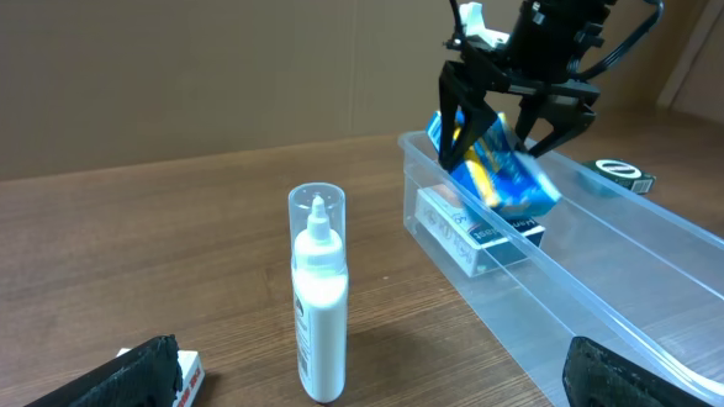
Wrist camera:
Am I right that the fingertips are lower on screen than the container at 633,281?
yes

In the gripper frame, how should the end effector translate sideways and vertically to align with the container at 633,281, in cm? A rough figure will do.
22 to the right; 12 down

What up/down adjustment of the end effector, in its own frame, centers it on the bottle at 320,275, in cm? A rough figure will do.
5 down

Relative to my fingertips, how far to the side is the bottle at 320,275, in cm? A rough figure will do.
3 to the left

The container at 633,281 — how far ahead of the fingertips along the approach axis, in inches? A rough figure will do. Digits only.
8

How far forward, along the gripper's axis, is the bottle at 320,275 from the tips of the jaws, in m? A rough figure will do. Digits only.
0.10

